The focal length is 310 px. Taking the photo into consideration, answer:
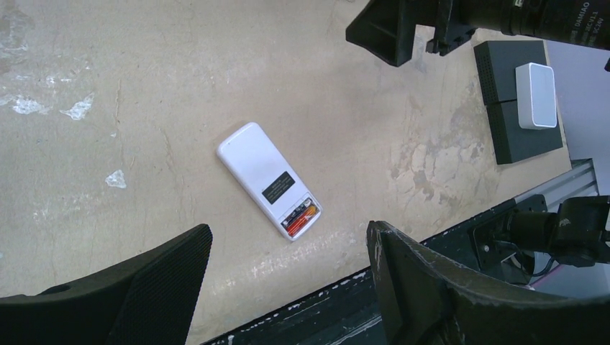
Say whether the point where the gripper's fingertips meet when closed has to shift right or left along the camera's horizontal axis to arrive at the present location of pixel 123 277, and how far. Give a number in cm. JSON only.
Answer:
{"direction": "left", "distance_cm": 4.1}

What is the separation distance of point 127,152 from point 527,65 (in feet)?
1.923

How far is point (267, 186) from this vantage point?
32.8 centimetres

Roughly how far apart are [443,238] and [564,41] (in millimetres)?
315

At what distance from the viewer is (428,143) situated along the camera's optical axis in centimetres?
45.5

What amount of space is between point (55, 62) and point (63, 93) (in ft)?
0.093

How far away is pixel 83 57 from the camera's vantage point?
0.280 m

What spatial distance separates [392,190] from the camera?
0.421m

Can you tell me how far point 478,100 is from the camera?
50.9cm

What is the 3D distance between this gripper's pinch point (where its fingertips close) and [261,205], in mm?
184

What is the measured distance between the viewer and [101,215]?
0.279 m

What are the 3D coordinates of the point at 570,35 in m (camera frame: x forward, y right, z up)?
(0.193, 0.164, 0.088)

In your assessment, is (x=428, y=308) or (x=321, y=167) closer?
(x=428, y=308)

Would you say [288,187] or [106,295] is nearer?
[106,295]

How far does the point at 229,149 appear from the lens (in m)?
0.314

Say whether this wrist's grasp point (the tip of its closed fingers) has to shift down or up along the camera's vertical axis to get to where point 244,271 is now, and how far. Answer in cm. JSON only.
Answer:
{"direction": "down", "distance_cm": 7.9}

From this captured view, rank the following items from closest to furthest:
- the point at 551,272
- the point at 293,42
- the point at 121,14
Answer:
the point at 121,14
the point at 293,42
the point at 551,272

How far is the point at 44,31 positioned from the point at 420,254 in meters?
0.352

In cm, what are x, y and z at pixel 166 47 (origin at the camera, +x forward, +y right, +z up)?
(31.0, -14.5, 12.9)

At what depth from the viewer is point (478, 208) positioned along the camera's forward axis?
494 mm

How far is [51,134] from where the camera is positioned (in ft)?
0.874

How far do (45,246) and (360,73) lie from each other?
0.383m

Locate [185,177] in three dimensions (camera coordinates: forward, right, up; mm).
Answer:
(311, -125, -2)

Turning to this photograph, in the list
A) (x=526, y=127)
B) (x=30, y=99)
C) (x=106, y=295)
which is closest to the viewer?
(x=106, y=295)

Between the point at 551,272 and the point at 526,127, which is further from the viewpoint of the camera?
the point at 551,272

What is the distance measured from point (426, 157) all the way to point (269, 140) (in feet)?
0.809

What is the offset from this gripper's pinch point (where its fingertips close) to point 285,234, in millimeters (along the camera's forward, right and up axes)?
(192, -18, -41)
